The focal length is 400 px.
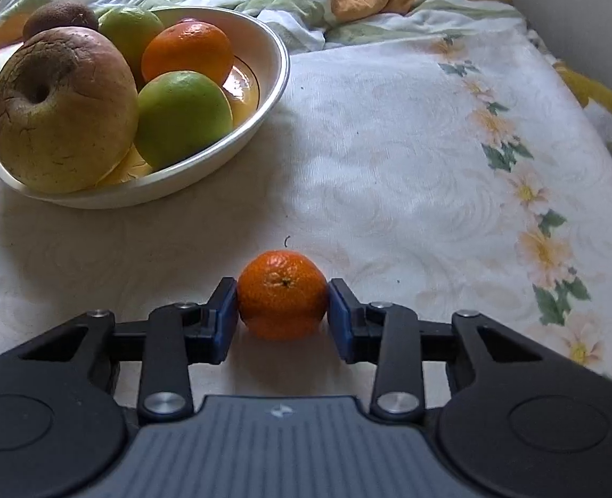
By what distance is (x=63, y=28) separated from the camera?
0.12 meters

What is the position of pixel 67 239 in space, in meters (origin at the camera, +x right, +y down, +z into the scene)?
(-0.122, -0.002, 0.177)

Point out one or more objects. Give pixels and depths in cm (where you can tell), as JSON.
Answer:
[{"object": "big wrinkled yellow-brown apple", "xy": [62, 111], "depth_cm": 11.6}, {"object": "brown kiwi", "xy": [60, 16], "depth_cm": 18.6}, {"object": "little dimpled orange mandarin", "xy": [281, 295], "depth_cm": 12.4}, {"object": "green apple", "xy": [184, 119], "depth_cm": 16.8}, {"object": "shallow cream ceramic bowl", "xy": [269, 89]}]

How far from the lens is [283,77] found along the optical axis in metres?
0.20

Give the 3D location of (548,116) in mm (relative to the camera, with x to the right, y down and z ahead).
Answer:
(175, -87, 232)

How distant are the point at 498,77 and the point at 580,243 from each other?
0.503ft

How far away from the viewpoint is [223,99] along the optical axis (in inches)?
7.09

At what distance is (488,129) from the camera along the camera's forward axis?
0.750 ft

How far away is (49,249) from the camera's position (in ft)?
0.57

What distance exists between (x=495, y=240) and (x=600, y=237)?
0.236 ft

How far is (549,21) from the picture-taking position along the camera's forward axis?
76.0 cm

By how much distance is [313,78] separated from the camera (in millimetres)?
251

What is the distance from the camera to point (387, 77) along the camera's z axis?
25.4 centimetres

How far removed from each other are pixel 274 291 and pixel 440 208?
110 millimetres

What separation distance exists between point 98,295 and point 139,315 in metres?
0.02

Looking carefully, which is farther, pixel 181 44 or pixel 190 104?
pixel 181 44

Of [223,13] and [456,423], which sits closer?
[456,423]

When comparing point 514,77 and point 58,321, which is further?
point 514,77
